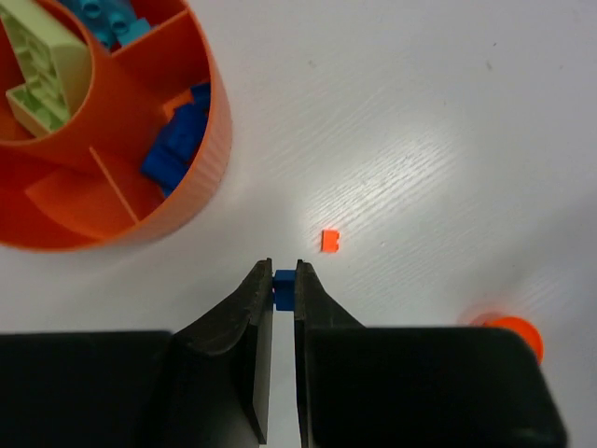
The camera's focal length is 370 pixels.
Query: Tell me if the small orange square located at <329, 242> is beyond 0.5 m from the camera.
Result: No.
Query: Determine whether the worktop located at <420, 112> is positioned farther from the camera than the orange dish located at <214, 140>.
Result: Yes.
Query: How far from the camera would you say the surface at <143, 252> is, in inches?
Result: 10.2
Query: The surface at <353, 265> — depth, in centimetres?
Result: 26.6
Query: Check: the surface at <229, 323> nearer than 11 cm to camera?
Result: Yes.
